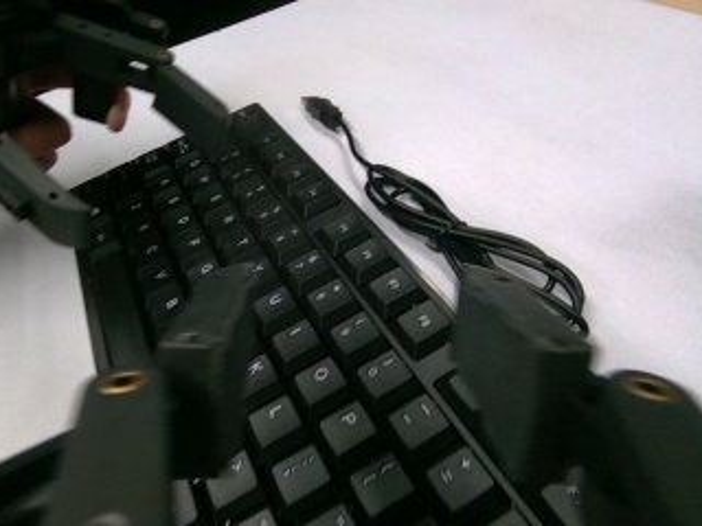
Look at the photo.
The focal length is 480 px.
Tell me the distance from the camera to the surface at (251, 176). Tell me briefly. Its depth is about 0.239 meters.
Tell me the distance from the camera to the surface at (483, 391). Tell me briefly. Its depth is about 0.091 meters.
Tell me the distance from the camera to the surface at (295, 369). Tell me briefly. Its depth is about 0.165 meters.
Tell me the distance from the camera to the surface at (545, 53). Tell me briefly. Its depth is about 0.324 meters.
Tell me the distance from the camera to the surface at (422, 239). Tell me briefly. Its depth is about 0.224 meters.
